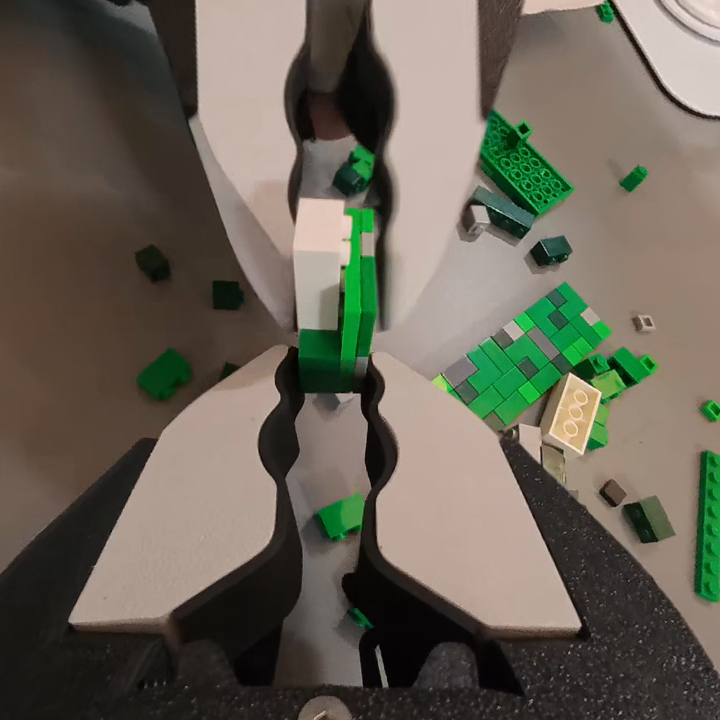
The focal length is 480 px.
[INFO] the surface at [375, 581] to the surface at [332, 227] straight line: 70mm
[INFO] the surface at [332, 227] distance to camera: 103mm
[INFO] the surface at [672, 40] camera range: 377mm
